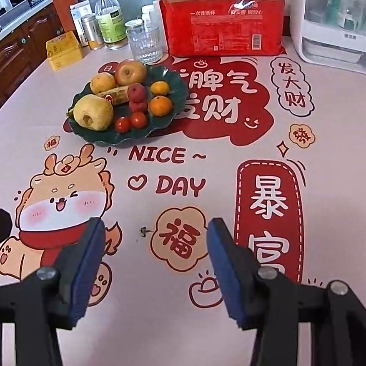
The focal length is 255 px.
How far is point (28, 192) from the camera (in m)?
0.412
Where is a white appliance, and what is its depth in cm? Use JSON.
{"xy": [342, 8], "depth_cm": 38.0}
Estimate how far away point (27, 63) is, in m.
1.526
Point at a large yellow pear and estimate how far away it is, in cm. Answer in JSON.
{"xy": [93, 112], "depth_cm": 42.4}
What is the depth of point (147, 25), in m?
0.656
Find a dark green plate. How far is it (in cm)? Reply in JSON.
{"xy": [173, 114], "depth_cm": 44.1}
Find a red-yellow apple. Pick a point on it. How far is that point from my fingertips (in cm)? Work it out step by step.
Where the fingertips would meet: at (158, 227), depth: about 12.9 cm
Red-yellow apple: at (131, 73), depth: about 49.6 cm
Forward = object depth - fingertip depth = 49.6 - 12.9 = 36.7 cm
Right of the fingertips: about -5.1 cm
Down from the fingertips: about -20.7 cm
Straight-line distance = sqrt(forward^2 + right^2 + down^2) = sqrt(36.7^2 + (-5.1)^2 + (-20.7)^2) = 42.4 cm
